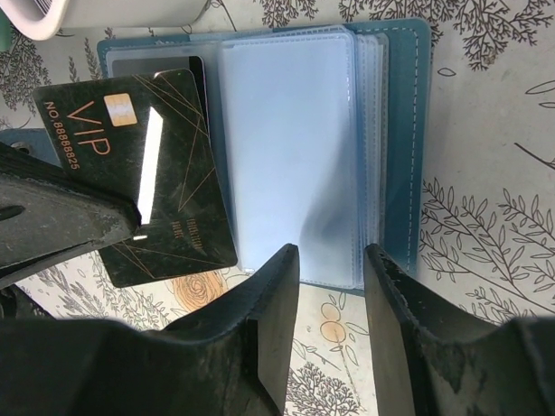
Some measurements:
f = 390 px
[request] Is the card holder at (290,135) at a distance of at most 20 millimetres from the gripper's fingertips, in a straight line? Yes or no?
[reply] No.
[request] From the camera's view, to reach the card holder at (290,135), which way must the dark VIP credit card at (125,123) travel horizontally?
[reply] right
